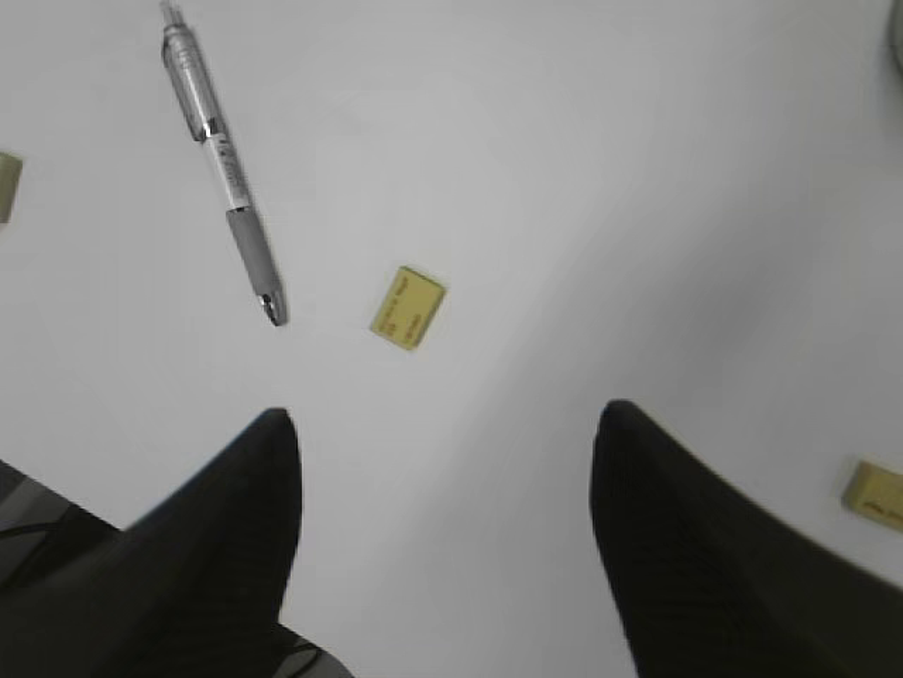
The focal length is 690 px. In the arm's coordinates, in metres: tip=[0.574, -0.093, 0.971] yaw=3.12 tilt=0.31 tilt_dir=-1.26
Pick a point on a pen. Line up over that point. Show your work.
Pen: at (184, 60)
Spot straight below the gripper: (483, 310)
Offset right in the picture: about -0.129 m
Offset up in the picture: about 0.108 m
Picture right, in the arm's axes = (cos(yaw), sin(yaw)) = (cos(3.12), sin(3.12)) = (-1.000, 0.022)
Picture up, in the arm's axes = (-sin(yaw), cos(yaw)) = (-0.022, -1.000)
Move = offset right * picture right + offset up * picture up = -0.129 * (-1.000, 0.022) + 0.108 * (-0.022, -1.000) = (0.127, -0.111) m
New position = tip + move = (0.574, -0.093) + (0.127, -0.111) = (0.701, -0.204) m
Length of the move = sqrt(0.127^2 + (-0.111)^2) = 0.169 m
Lined up to begin with (within 0.02 m)? 0.169 >= 0.02, so no
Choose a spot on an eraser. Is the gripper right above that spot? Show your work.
Eraser: at (412, 302)
Spot straight below the gripper: (483, 310)
Offset right in the picture: about -0.031 m
Offset up in the picture: about 0.005 m
Picture right, in the arm's axes = (cos(yaw), sin(yaw)) = (cos(3.12), sin(3.12)) = (-1.000, 0.022)
Picture up, in the arm's axes = (-sin(yaw), cos(yaw)) = (-0.022, -1.000)
Move = offset right * picture right + offset up * picture up = -0.031 * (-1.000, 0.022) + 0.005 * (-0.022, -1.000) = (0.031, -0.006) m
New position = tip + move = (0.574, -0.093) + (0.031, -0.006) = (0.605, -0.099) m
Length of the move = sqrt(0.031^2 + (-0.006)^2) = 0.032 m
Lined up (within 0.02 m)? 0.032 >= 0.02, so no
